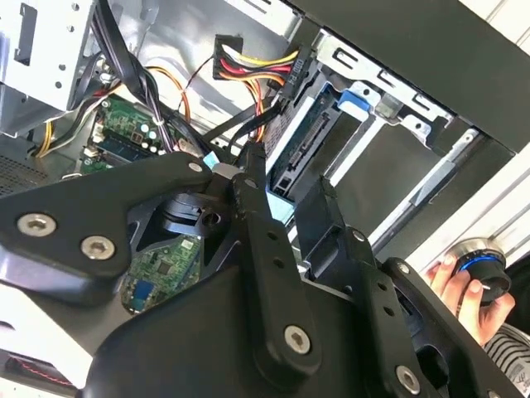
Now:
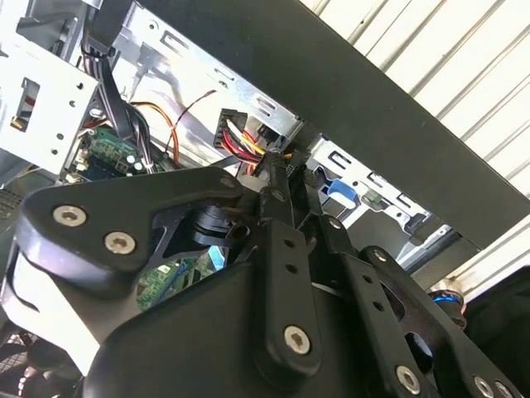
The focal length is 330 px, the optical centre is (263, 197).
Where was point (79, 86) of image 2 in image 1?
[75, 7]
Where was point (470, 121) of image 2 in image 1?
hidden
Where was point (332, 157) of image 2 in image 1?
[337, 55]
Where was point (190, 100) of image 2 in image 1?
[198, 64]
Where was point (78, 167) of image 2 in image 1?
[94, 140]
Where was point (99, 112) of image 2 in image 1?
[109, 76]
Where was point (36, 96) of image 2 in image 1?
[35, 25]
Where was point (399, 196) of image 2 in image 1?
[415, 97]
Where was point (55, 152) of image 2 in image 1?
[58, 85]
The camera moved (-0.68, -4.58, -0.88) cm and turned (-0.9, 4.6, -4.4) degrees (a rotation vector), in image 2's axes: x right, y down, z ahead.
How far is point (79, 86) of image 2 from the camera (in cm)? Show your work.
In image 1: (75, 7)
Lens distortion: small
Without the rotation = (75, 7) rotated by (0.9, -4.6, 4.4) degrees = (53, -25)
Disparity in y = -25 − 86 = -111 px
Pixels from centre = -25 − 197 = -222 px
Depth = (focal length × move down − pixels from centre × move ahead) / disparity = (330 × (-4.58) − (-222) × (-0.88)) / (-111) = (-1511.4 − 195.36) / (-111) = -1706.76 / (-111) = 15.4 cm
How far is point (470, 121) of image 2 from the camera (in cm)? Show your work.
In image 1: hidden, so can't triangulate
Depth ≈ 33.2 cm
